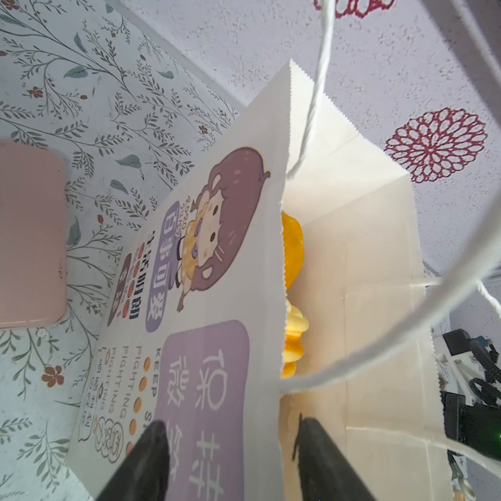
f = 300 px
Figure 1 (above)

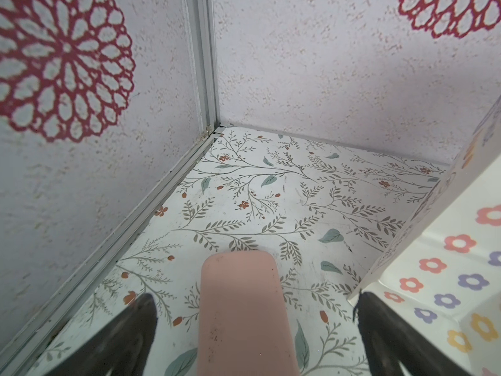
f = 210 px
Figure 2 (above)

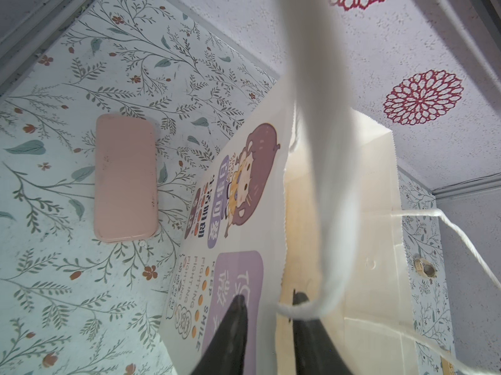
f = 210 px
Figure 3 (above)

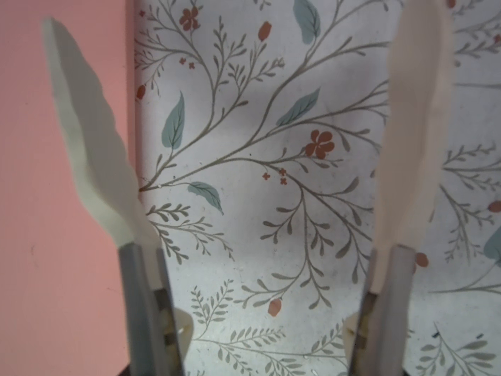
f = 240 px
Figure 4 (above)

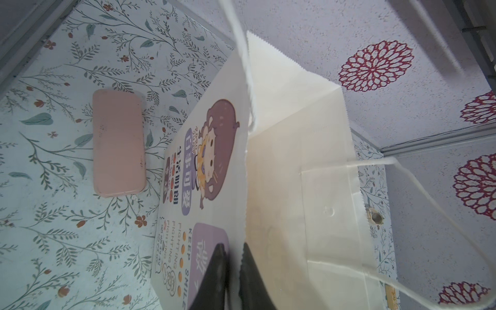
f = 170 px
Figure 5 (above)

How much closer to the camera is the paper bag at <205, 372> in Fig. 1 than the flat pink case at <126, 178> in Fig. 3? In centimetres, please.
15.9 cm.
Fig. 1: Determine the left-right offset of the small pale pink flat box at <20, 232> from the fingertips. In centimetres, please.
Left by 19.2 cm.
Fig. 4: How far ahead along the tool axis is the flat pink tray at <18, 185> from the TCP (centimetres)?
9.9 cm.
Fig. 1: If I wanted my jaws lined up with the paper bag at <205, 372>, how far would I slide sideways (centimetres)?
Left by 1.2 cm.
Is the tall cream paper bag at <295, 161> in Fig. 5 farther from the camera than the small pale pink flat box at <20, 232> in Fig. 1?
Nope.
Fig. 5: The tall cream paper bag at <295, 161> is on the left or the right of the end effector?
Right.
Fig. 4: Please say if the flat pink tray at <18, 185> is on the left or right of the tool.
Left.
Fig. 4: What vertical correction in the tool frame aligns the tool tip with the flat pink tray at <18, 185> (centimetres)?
Up by 2.4 cm.
